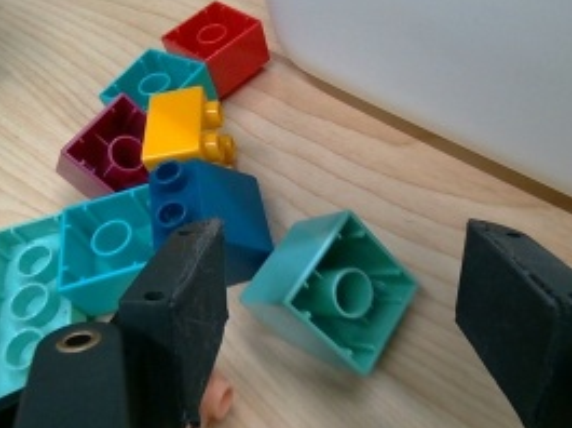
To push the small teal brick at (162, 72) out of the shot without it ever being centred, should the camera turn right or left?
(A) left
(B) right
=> (B) right
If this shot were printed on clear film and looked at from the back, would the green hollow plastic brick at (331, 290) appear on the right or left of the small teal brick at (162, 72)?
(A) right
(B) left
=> (B) left
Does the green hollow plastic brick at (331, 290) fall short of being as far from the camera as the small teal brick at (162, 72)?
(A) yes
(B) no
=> (A) yes
